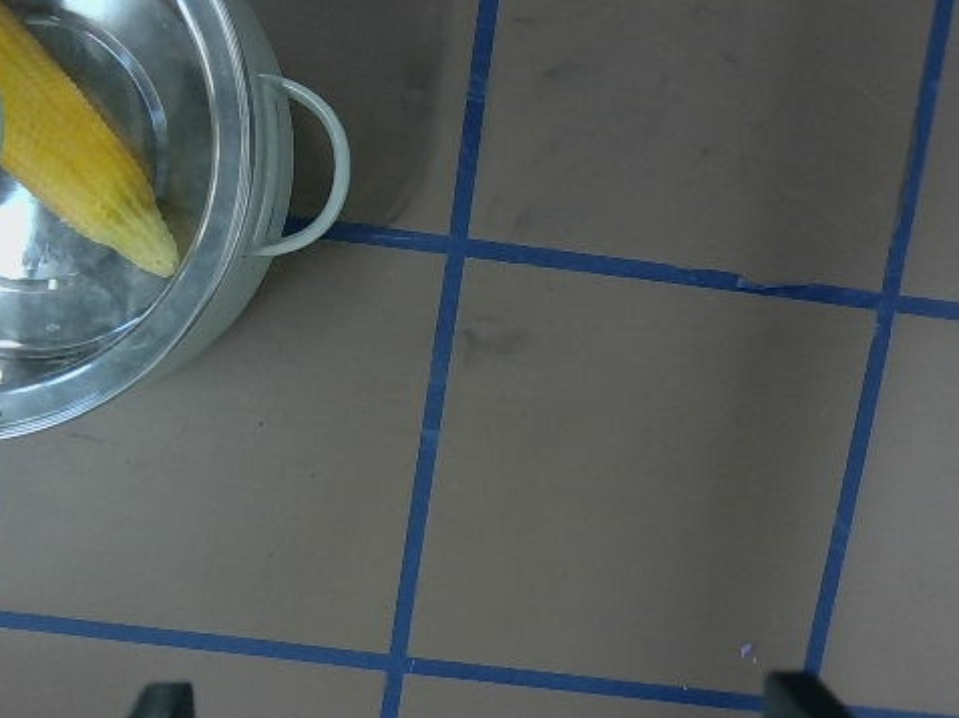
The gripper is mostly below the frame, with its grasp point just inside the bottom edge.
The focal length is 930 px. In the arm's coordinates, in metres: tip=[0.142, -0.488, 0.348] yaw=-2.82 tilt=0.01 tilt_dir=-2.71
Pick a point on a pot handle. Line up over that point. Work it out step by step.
Pot handle: at (340, 163)
Going straight down, the gripper lands at: (418, 400)
Gap right in the image ≈ -0.032 m
Gap up in the image ≈ 0.114 m
Image right, in the arm's axes = (cos(yaw), sin(yaw)) = (cos(-2.82), sin(-2.82)) = (-0.949, -0.316)
Image up, in the arm's axes = (-sin(yaw), cos(yaw)) = (0.316, -0.949)
Move = gap right × image right + gap up × image up = -0.032 × (-0.949, -0.316) + 0.114 × (0.316, -0.949) = (0.066, -0.098) m
New position = tip + move = (0.142, -0.488) + (0.066, -0.098) = (0.208, -0.586) m
Distance to move = √(0.066² + (-0.098)²) = 0.118 m
Already lined up (within 0.02 m)? 0.118 ≥ 0.02, so no
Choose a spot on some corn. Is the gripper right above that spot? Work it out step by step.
Corn: at (57, 141)
Going straight down, the gripper lands at: (418, 400)
Gap right in the image ≈ -0.153 m
Gap up in the image ≈ 0.129 m
Image right, in the arm's axes = (cos(yaw), sin(yaw)) = (cos(-2.82), sin(-2.82)) = (-0.949, -0.316)
Image up, in the arm's axes = (-sin(yaw), cos(yaw)) = (0.316, -0.949)
Move = gap right × image right + gap up × image up = -0.153 × (-0.949, -0.316) + 0.129 × (0.316, -0.949) = (0.186, -0.074) m
New position = tip + move = (0.142, -0.488) + (0.186, -0.074) = (0.328, -0.562) m
Distance to move = √(0.186² + (-0.074)²) = 0.200 m
Lined up (within 0.02 m)? 0.200 ≥ 0.02, so no
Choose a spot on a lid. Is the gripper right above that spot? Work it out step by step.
Lid: at (17, 290)
Going straight down, the gripper lands at: (418, 400)
Gap right in the image ≈ -0.181 m
Gap up in the image ≈ 0.065 m
Image right, in the arm's axes = (cos(yaw), sin(yaw)) = (cos(-2.82), sin(-2.82)) = (-0.949, -0.316)
Image up, in the arm's axes = (-sin(yaw), cos(yaw)) = (0.316, -0.949)
Move = gap right × image right + gap up × image up = -0.181 × (-0.949, -0.316) + 0.065 × (0.316, -0.949) = (0.192, -0.004) m
New position = tip + move = (0.142, -0.488) + (0.192, -0.004) = (0.334, -0.492) m
Distance to move = √(0.192² + (-0.004)²) = 0.192 m
Lined up (within 0.02 m)? 0.192 ≥ 0.02, so no
